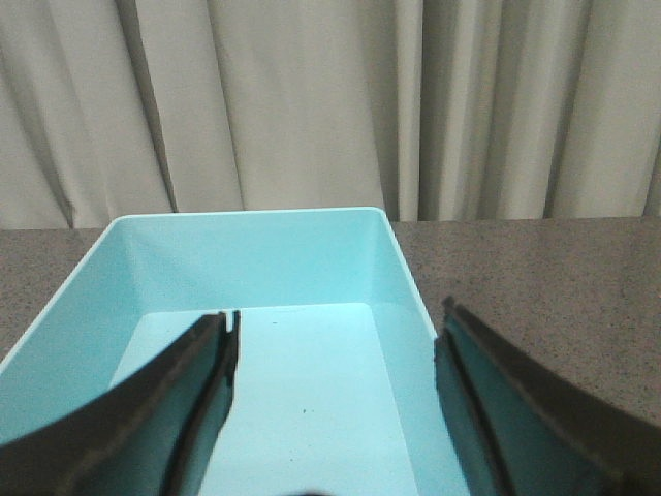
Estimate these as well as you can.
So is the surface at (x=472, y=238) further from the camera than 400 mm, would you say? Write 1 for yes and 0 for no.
1

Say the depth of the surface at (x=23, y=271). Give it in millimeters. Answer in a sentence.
The surface at (x=23, y=271) has a depth from the camera of 565 mm.

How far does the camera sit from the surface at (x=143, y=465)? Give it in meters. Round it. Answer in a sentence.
The surface at (x=143, y=465) appears at a camera distance of 0.07 m.

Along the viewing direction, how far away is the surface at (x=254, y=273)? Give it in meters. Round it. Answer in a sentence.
Measured from the camera, the surface at (x=254, y=273) is 0.47 m away.

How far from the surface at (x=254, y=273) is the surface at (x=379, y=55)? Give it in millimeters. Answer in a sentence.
Going straight from the surface at (x=379, y=55) to the surface at (x=254, y=273) covers 310 mm.

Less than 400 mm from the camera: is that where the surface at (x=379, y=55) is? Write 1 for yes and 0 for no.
0

